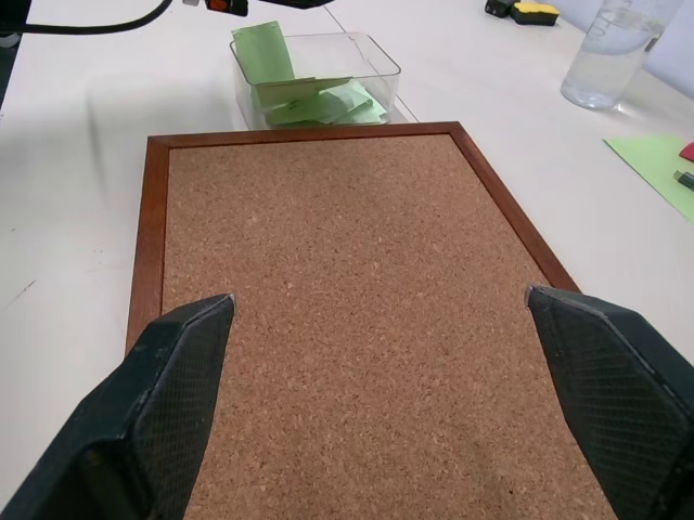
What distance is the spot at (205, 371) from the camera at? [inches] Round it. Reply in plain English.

The camera sees the spot at (205, 371) at a depth of 3 inches.

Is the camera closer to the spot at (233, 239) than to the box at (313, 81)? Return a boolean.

true

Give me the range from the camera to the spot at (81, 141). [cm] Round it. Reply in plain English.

The camera is separated from the spot at (81, 141) by 35 centimetres.

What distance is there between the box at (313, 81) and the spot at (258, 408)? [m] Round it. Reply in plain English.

Taking depth into account, the box at (313, 81) and the spot at (258, 408) are 0.27 metres apart.

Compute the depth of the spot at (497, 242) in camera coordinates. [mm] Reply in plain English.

The distance between the lens and the spot at (497, 242) is 321 millimetres.

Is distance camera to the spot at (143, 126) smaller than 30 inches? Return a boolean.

true

